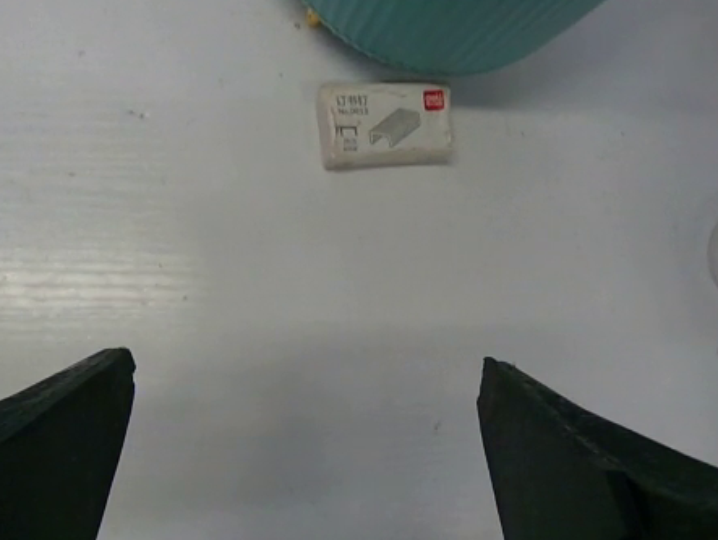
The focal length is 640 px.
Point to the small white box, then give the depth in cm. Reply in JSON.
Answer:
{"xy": [386, 125], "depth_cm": 25.9}

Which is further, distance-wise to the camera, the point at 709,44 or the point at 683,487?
the point at 709,44

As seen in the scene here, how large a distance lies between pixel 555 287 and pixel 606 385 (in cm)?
5.0

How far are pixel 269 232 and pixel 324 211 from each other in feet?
0.08

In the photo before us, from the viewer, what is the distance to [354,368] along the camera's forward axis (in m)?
0.26

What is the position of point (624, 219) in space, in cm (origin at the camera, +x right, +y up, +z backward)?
(12.2, 2.3, -30.0)

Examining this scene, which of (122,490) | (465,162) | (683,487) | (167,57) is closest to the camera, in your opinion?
(683,487)

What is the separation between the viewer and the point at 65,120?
9.53 inches

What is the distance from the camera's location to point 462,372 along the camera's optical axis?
27.2 centimetres

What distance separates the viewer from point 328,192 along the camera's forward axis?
0.27 m

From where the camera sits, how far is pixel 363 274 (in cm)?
26.6

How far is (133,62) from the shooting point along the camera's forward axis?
251 mm

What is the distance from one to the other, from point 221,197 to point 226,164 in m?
0.01

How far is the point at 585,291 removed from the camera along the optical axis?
29.1cm

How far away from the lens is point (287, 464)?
0.25 m

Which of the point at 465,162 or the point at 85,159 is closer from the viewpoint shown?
the point at 85,159

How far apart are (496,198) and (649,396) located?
0.377 feet

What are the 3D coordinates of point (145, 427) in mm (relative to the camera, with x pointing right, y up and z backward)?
(-82, -60, -237)
